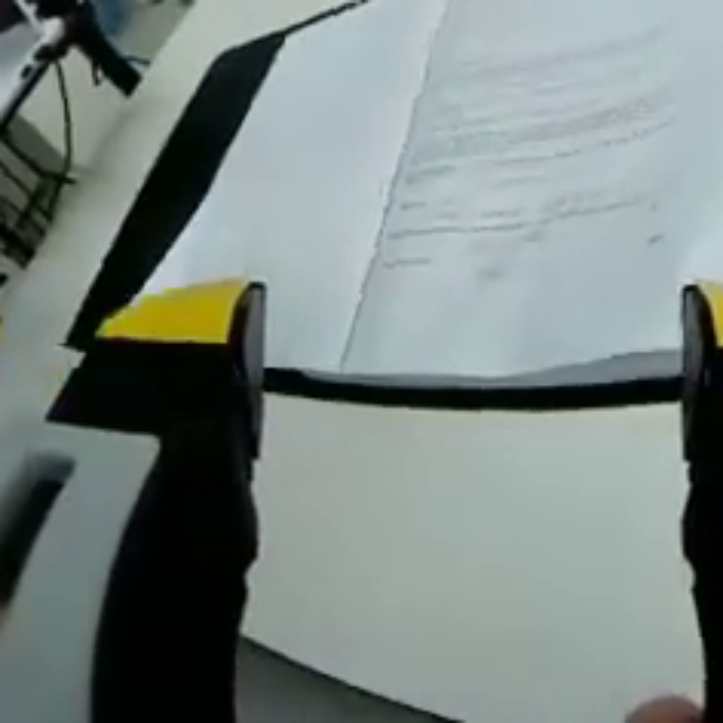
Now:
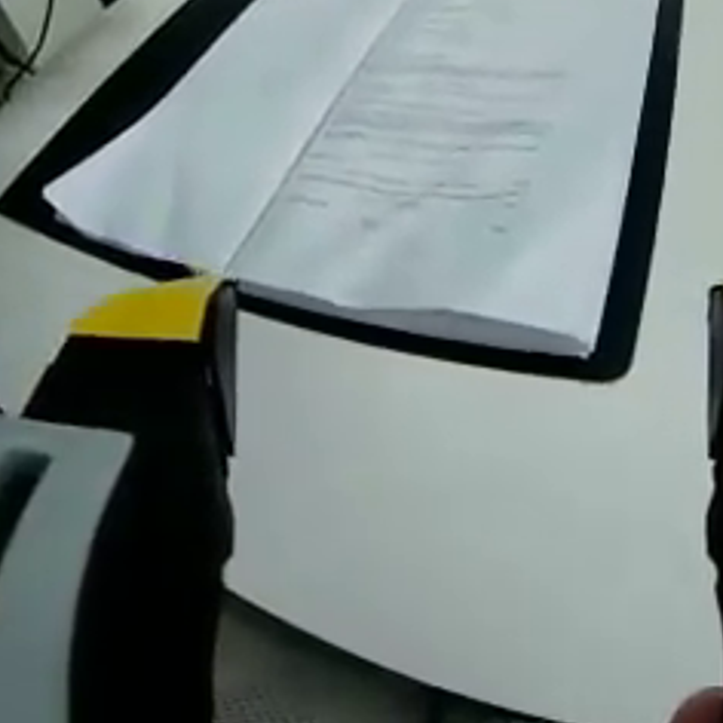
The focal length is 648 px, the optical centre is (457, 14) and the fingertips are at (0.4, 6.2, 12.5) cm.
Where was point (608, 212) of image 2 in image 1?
out of view
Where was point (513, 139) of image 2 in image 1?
[626, 126]
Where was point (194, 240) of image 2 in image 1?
[293, 340]
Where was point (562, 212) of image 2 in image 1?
[716, 197]
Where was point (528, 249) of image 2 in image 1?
[692, 253]
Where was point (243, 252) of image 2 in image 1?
[355, 342]
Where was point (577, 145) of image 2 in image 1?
[705, 110]
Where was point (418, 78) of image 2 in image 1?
[491, 85]
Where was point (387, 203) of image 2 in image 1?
[504, 242]
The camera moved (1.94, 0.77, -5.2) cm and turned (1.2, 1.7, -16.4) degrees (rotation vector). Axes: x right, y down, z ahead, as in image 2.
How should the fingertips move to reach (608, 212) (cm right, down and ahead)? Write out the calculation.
In image 1: out of view, so can't triangulate
Depth by eye ≈ 26.8 cm
Right of the camera ≈ 6.5 cm
Down from the camera ≈ 8.7 cm
Offset = (right, down, depth) - fingertips = (6.5, 8.7, 26.8) - (0.4, 6.2, 12.5) = (6.1, 2.5, 14.3) cm
Would closing now pinch that exact spot? no
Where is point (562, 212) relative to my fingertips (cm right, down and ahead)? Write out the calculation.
In image 1: (716, 197)
Lens distortion: too large to triangulate
Depth by eye ≈ 27.1 cm
Right of the camera ≈ 4.6 cm
Down from the camera ≈ 8.6 cm
Offset = (right, down, depth) - fingertips = (4.6, 8.6, 27.1) - (0.4, 6.2, 12.5) = (4.2, 2.4, 14.6) cm
Would closing now pinch that exact spot? no
